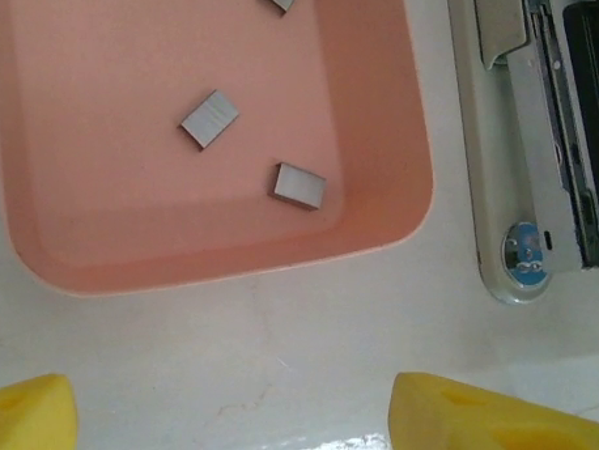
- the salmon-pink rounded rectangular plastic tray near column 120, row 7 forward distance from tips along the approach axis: 124 millimeters.
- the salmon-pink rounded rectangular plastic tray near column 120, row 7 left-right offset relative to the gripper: Left 39 millimeters.
